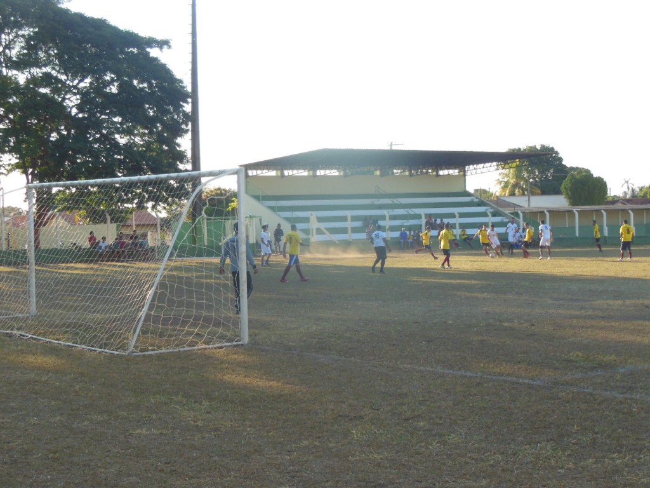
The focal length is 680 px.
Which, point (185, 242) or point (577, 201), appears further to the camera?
point (577, 201)

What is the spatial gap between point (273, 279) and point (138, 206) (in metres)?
6.56

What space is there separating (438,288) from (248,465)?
462 inches

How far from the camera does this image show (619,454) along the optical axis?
443 centimetres

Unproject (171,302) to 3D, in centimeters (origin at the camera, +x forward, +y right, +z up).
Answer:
(1351, -305, -117)

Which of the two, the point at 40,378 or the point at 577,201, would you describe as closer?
the point at 40,378

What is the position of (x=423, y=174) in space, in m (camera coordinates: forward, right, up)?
(53.88, 7.77, 5.51)

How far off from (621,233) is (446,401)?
847 inches

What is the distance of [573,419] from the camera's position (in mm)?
5191

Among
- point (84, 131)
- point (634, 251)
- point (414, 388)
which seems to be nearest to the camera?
point (414, 388)

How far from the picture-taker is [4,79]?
2506 cm

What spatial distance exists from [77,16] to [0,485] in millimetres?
26708

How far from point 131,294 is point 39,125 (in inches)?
659

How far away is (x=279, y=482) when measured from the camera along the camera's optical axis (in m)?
4.10

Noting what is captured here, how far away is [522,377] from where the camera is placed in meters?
6.61

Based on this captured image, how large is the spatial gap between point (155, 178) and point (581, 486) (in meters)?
6.96

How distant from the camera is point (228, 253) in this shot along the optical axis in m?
11.3

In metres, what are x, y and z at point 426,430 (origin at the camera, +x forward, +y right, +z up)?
(5.07, 0.76, -1.39)

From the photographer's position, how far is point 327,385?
650cm

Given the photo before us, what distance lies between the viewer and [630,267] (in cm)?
2100

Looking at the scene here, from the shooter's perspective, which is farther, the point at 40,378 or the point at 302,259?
the point at 302,259

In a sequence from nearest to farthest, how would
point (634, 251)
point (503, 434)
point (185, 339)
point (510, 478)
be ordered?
point (510, 478)
point (503, 434)
point (185, 339)
point (634, 251)

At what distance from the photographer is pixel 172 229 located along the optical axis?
10.3 metres
